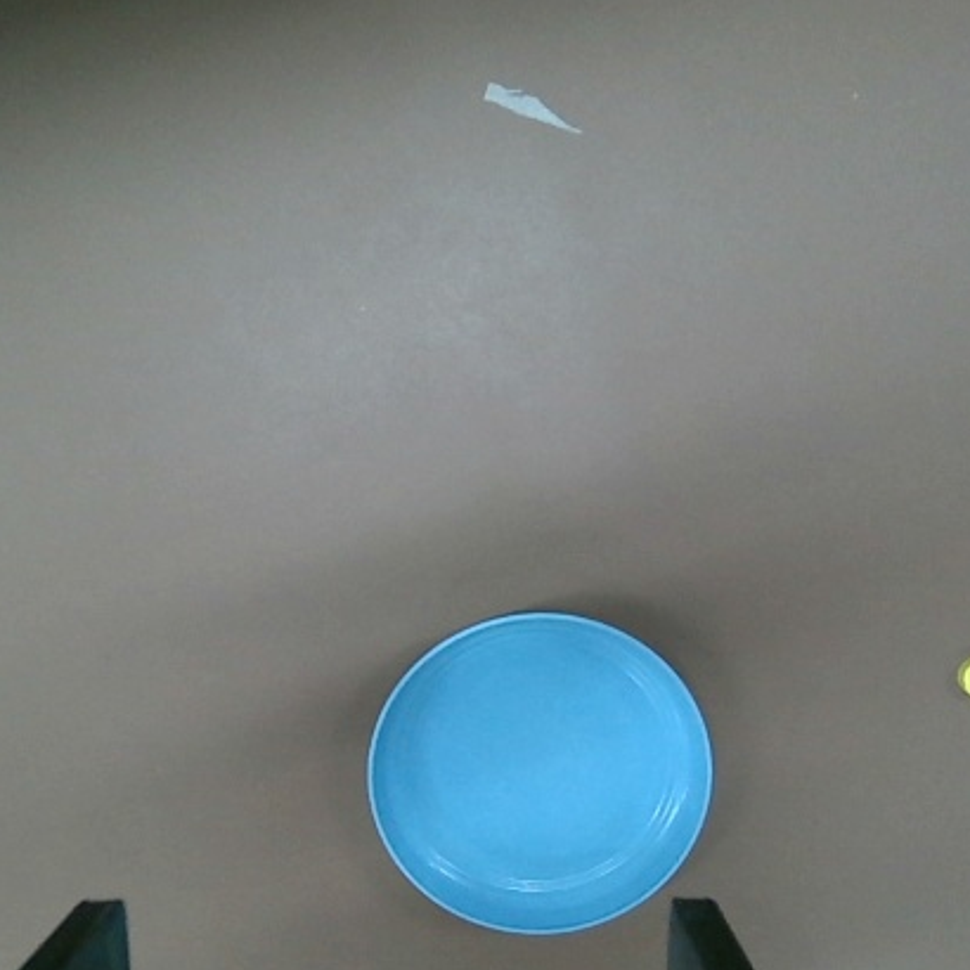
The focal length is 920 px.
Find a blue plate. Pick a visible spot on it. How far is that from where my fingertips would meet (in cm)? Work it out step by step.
Where the fingertips would meet: at (401, 919), depth ≈ 16.4 cm
Blue plate: at (538, 762), depth ≈ 54.2 cm
Ahead = object depth - fingertip depth = 54.2 - 16.4 = 37.8 cm
Right of the fingertips ≈ 5.7 cm
Down from the fingertips ≈ 5.0 cm
Total distance = sqrt(ahead^2 + right^2 + down^2) = sqrt(37.8^2 + 5.7^2 + 5.0^2) = 38.6 cm
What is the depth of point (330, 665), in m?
0.539
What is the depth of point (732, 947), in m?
0.131
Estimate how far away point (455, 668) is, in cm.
53.0
